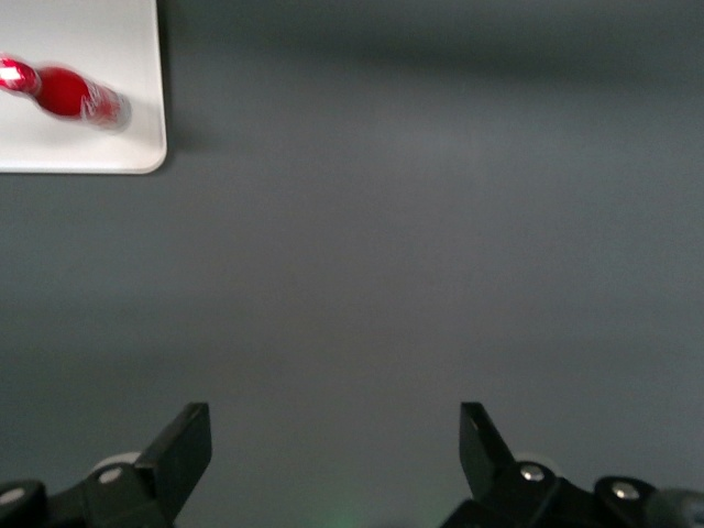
Estimate the left/right move needed to align the gripper with the bottle at column 59, row 90. Measure in inches.

11.2 inches to the left

Along the line the hand is pointing, how far ahead of the fingertips does the bottle at column 59, row 90 lie? Measure in inches.

11.2 inches

Up or down, and how much, to bring the fingers in line with the bottle at column 59, row 90 in the wrist camera picture? Measure in inches.

7.5 inches up

